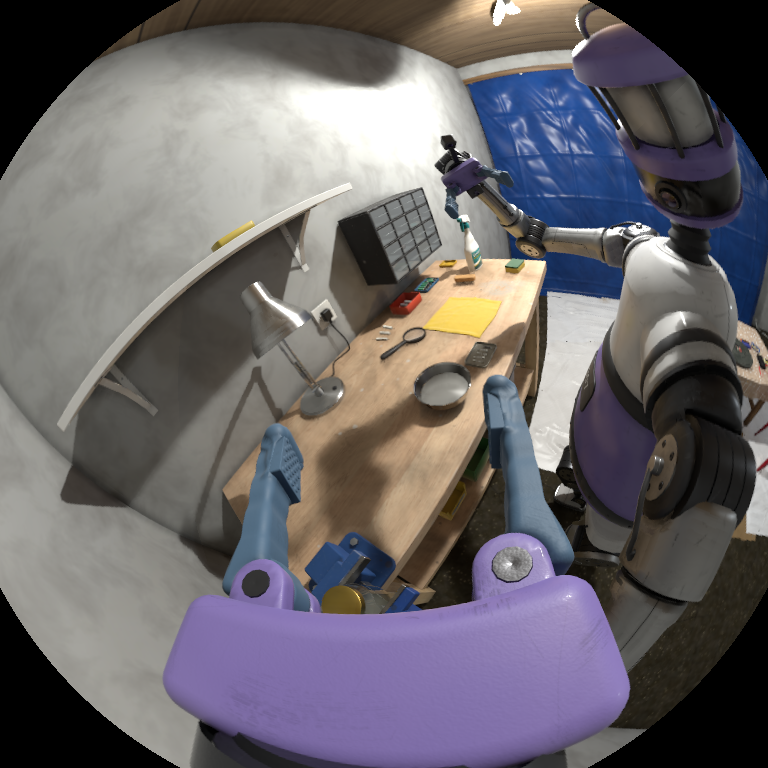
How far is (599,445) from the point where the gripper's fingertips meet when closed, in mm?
394

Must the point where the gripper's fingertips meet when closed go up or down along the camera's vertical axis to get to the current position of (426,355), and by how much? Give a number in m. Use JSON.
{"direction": "up", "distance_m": 0.110}

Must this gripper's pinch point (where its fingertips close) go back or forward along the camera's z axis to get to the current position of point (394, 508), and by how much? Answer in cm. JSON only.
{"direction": "forward", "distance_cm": 37.0}

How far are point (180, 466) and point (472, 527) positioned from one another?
50.78 inches

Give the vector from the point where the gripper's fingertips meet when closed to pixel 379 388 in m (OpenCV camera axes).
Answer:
(-0.015, -0.007, 0.648)

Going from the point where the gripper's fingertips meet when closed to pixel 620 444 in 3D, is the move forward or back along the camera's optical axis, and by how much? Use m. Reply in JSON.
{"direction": "forward", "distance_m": 0.131}

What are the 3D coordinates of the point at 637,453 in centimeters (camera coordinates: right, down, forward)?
(35.7, 9.8, 23.6)

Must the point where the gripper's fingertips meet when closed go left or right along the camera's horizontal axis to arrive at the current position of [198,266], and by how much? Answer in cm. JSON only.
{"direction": "left", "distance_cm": 35.9}

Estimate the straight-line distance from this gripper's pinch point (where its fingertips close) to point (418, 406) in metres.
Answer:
0.551

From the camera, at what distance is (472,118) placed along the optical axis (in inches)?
54.53

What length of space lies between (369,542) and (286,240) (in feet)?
2.867

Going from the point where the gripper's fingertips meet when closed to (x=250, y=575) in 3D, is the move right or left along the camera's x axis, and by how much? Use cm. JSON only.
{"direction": "left", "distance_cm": 3.8}

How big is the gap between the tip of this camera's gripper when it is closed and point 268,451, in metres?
0.061

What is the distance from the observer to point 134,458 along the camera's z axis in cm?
48.6

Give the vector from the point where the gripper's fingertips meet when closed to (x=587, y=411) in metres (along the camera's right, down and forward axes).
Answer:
(0.353, 0.027, 0.225)

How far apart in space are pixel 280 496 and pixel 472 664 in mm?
96

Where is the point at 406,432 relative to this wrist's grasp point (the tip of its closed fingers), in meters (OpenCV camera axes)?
(0.054, 0.098, 0.499)

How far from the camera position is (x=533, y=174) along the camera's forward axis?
1.546 m

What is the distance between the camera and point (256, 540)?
0.067 meters

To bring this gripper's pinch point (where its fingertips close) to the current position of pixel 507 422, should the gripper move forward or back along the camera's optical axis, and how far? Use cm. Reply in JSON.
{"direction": "back", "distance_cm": 4.3}
